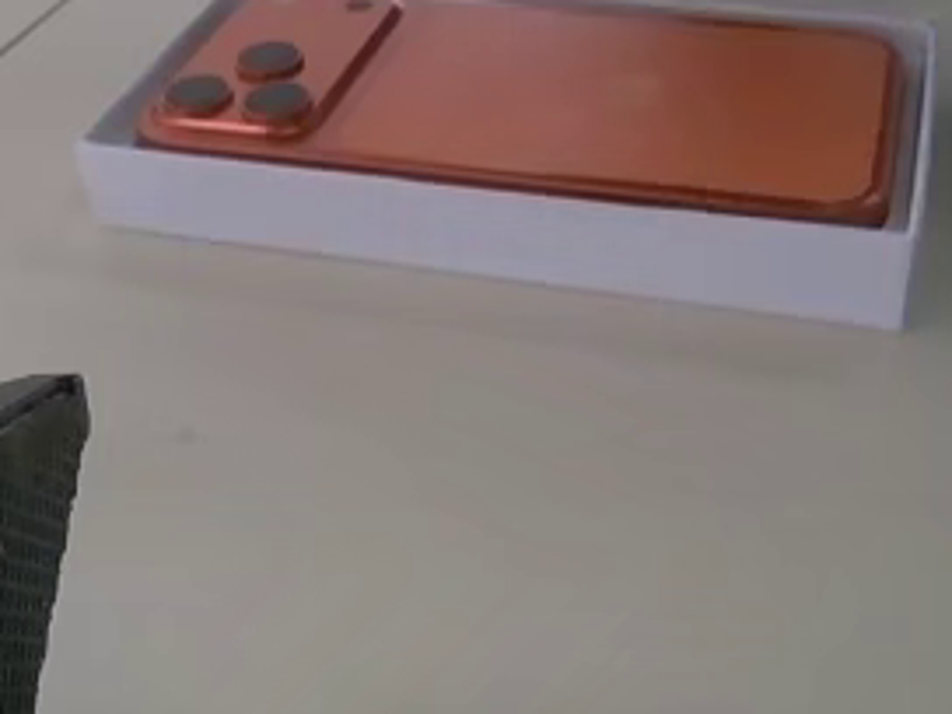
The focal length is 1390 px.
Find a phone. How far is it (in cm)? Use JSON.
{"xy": [502, 92], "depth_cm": 30.3}
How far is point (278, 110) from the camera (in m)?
0.295
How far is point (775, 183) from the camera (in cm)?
26.4
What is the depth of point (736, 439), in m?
0.235
